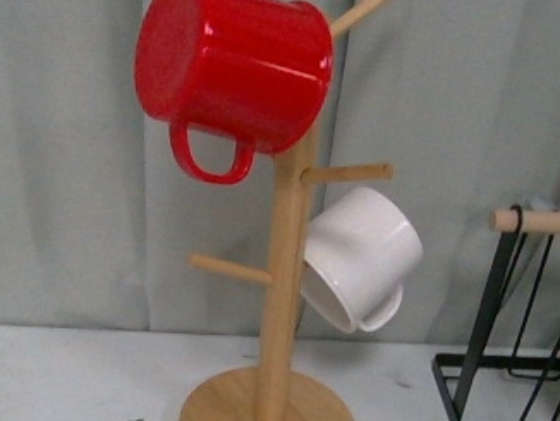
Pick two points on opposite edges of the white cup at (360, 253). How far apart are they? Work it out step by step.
Physical span: about 9.0 cm
Edge pixels: (327, 321), (388, 199)
Span in pixels = sqrt((388 - 327)^2 + (321 - 199)^2) = 136 px
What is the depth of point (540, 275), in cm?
48.2
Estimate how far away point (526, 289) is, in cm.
51.0
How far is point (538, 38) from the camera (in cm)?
41.0
